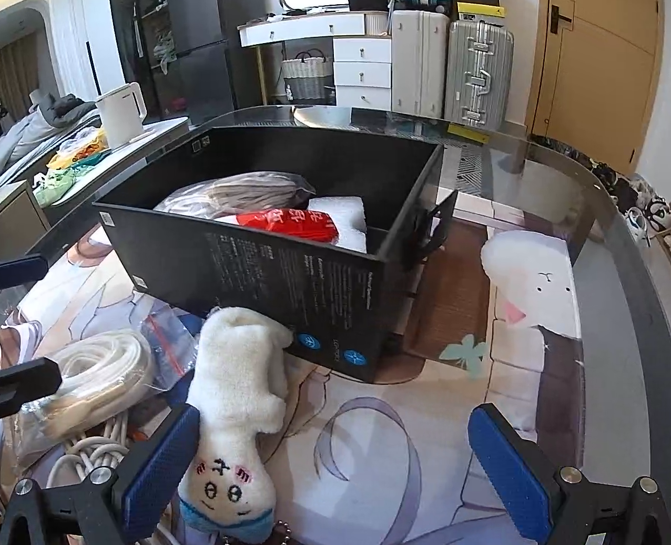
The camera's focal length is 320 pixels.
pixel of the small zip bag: (168, 336)
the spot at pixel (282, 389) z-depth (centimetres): 13.0
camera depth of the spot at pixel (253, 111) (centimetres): 58.8
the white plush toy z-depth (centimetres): 10.7
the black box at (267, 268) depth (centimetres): 11.8
